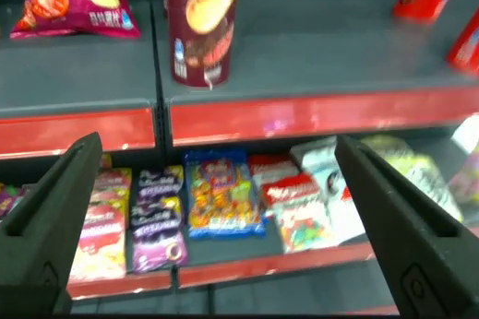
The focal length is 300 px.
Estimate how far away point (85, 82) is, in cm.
33.1
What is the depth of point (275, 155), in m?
0.791
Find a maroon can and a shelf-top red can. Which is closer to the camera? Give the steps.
Maroon can: at (201, 5), depth ≈ 26.2 cm
Shelf-top red can: at (421, 2), depth ≈ 45.5 cm
Comparison: 26.2 < 45.5
Closer: maroon can
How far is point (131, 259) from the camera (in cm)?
60.9
